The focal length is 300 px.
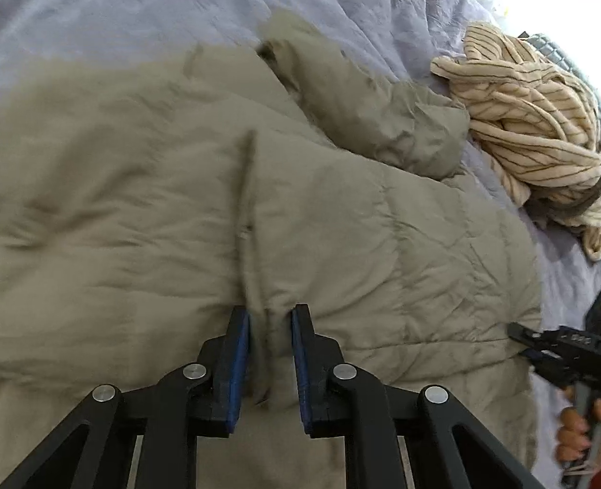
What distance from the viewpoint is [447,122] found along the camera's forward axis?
26.3cm

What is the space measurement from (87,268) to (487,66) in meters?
0.54

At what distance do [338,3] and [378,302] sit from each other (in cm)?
51.5

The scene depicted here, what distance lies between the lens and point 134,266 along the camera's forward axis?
0.363 feet

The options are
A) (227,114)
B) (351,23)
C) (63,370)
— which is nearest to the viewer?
(63,370)

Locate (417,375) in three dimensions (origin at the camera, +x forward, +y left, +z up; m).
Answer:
(0.171, -0.077, -0.085)

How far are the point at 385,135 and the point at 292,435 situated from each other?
0.22 m

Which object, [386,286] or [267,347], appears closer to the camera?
[267,347]

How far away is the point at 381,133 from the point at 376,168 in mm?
46

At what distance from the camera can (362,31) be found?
1.292ft

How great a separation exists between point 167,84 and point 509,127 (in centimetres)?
50.4

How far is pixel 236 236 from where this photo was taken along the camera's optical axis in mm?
136

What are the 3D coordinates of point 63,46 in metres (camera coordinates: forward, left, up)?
(0.148, 0.195, 0.168)

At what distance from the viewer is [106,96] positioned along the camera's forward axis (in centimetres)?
11.2

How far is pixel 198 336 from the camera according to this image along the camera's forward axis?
11.4 centimetres

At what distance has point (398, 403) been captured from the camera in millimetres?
72

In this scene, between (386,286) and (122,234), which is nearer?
(122,234)

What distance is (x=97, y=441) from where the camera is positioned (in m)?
0.04

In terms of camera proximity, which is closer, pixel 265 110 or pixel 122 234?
pixel 122 234

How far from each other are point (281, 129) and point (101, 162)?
4.25 inches

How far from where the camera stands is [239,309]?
0.12m

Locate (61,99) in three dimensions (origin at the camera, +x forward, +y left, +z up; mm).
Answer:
(98, 115, 71)

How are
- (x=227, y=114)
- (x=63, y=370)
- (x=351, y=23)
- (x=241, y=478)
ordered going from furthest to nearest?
(x=351, y=23) > (x=227, y=114) > (x=241, y=478) > (x=63, y=370)
